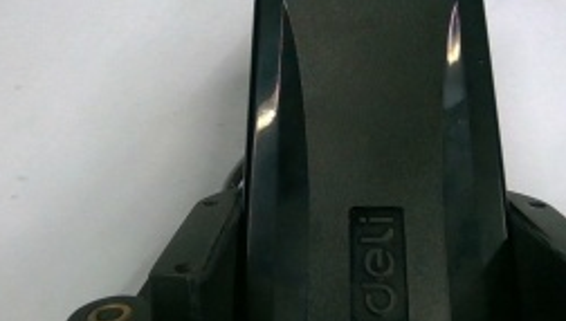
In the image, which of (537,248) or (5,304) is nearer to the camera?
(537,248)

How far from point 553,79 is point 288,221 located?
90mm

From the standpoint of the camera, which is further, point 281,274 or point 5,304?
point 5,304

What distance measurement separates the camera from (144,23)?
15.1 cm

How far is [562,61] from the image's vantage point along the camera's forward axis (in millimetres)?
126

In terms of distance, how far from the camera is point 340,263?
0.076 meters

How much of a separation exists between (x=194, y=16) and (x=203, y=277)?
10.3 centimetres

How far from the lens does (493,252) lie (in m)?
0.075

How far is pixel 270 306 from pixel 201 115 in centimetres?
7.5

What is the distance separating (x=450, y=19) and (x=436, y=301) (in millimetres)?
52

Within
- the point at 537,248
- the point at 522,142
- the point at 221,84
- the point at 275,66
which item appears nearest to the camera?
the point at 537,248

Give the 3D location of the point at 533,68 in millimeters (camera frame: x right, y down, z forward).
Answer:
(67, -25, 127)

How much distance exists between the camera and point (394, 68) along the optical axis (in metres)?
0.087

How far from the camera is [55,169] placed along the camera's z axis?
0.453 ft

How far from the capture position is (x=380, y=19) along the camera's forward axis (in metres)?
0.091

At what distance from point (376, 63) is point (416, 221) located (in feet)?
0.096

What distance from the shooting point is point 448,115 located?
8.4 cm

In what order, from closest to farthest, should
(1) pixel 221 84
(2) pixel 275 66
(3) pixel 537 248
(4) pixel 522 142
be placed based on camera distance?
1. (3) pixel 537 248
2. (2) pixel 275 66
3. (4) pixel 522 142
4. (1) pixel 221 84

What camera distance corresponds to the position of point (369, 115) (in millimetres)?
84

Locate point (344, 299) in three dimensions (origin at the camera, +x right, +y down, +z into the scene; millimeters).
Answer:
(10, 21, 73)

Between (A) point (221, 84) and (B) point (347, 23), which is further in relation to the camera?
(A) point (221, 84)

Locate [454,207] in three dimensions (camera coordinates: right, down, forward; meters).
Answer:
(0.028, 0.008, 0.078)

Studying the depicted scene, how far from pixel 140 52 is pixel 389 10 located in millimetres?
83
